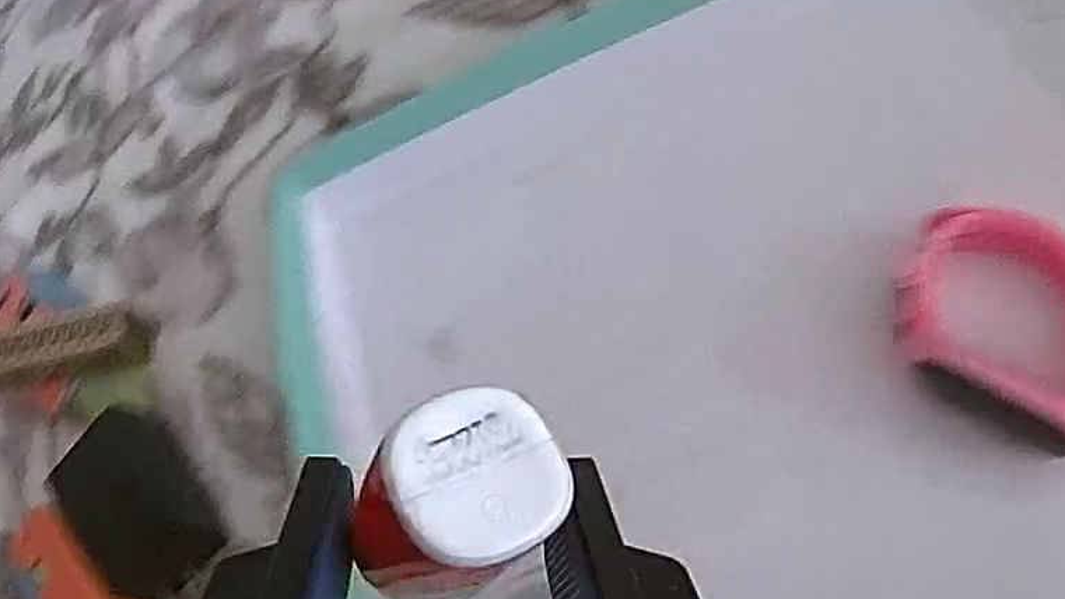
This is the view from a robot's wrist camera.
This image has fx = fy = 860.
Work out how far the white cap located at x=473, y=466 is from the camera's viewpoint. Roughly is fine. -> 9cm.
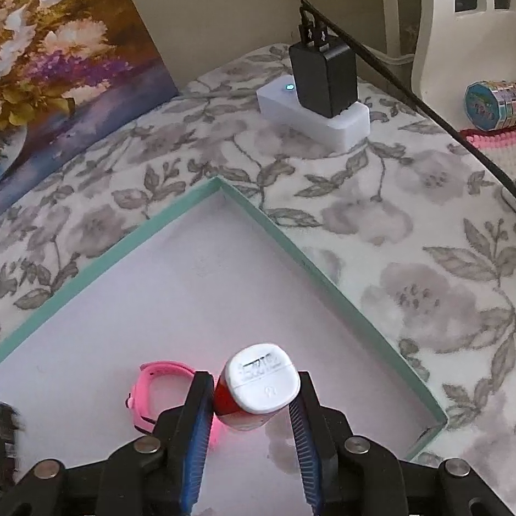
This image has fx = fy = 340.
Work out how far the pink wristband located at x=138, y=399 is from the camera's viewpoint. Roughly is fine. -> 20cm.
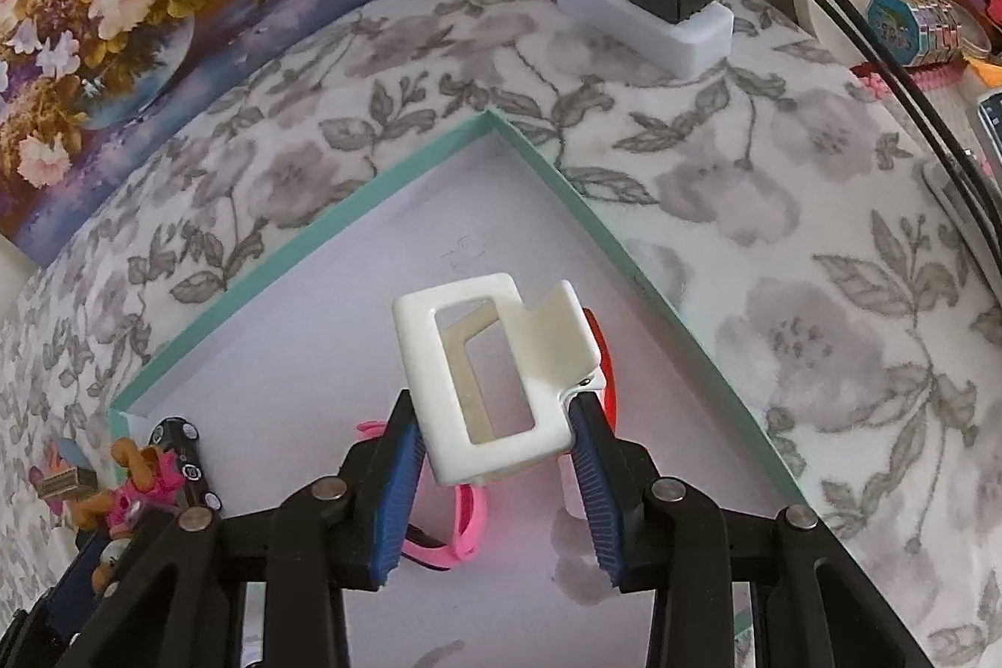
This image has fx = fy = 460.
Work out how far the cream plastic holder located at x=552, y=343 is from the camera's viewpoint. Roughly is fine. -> 11cm.
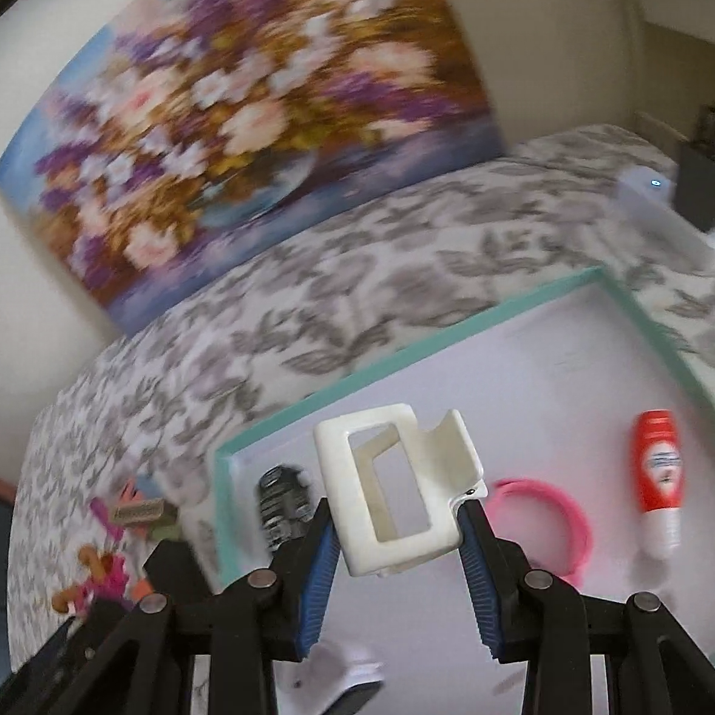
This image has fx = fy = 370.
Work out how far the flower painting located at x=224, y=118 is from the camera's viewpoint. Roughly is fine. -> 27cm.
